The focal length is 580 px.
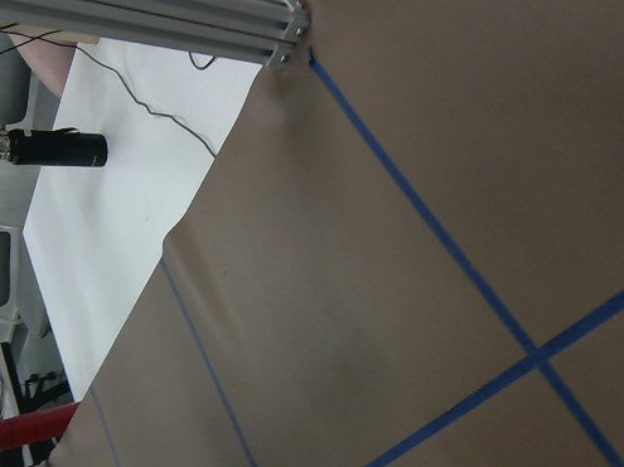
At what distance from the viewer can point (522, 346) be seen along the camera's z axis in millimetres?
438

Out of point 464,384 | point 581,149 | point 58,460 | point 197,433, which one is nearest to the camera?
point 581,149

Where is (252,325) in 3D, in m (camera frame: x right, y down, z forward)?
(-0.070, 0.109, 0.684)

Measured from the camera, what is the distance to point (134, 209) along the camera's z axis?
1130mm

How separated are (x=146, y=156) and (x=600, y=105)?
85.0 centimetres

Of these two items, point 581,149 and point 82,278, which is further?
point 82,278

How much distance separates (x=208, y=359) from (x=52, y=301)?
936 mm

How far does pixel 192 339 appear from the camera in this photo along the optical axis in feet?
2.60

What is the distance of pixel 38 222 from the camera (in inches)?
61.25

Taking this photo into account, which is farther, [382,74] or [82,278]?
[82,278]

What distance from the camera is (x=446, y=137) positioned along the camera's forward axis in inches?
18.68

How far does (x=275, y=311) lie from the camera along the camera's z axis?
0.65 meters

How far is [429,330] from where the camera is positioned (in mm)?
499

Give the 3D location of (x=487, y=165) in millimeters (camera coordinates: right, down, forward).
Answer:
(132, -52, 451)

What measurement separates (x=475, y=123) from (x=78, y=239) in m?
1.12

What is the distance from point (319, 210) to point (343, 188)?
0.04m

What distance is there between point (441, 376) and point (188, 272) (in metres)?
0.41

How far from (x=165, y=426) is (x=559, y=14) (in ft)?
2.45

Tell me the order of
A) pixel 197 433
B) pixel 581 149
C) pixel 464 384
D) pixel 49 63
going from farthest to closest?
pixel 49 63
pixel 197 433
pixel 464 384
pixel 581 149

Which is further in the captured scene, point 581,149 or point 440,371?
point 440,371

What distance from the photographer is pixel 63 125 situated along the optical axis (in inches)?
54.41

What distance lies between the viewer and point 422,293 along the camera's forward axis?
19.74 inches

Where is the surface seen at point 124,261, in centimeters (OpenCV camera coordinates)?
(-38.6, 5.7, 117.8)
